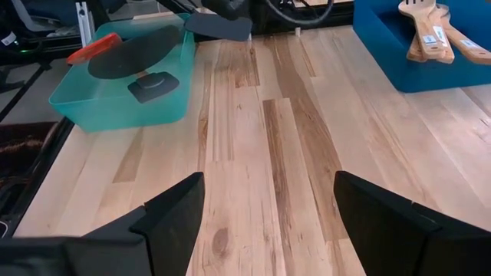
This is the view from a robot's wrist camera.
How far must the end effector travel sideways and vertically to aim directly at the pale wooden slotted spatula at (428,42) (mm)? Move 227 millimetres to the right and 59 millimetres up.
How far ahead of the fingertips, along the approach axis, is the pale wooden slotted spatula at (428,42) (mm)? Still 259 millimetres.
